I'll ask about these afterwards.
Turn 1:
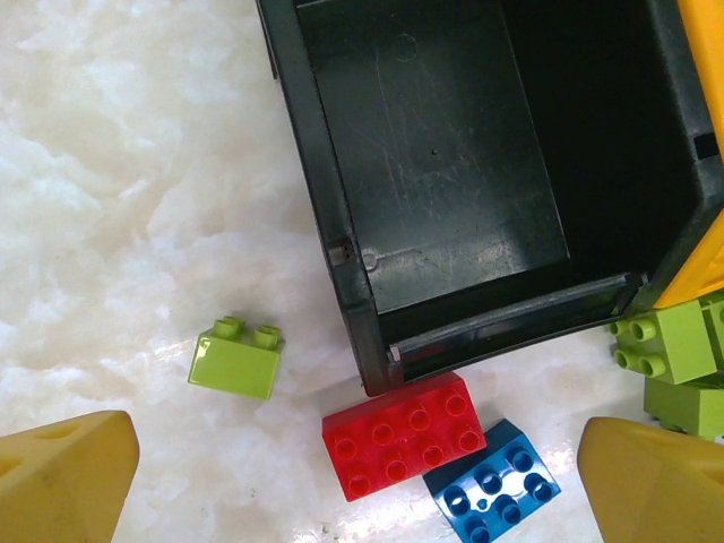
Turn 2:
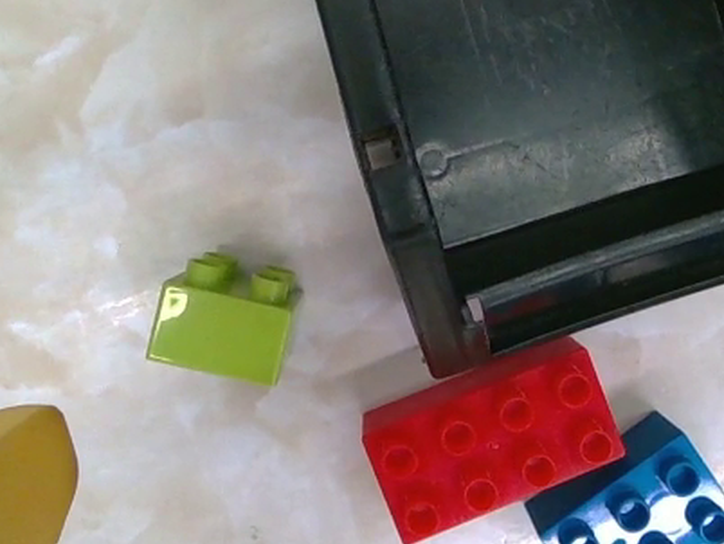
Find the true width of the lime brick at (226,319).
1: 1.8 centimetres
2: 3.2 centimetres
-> 2
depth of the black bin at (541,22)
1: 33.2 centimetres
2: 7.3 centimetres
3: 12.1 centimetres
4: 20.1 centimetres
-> 4
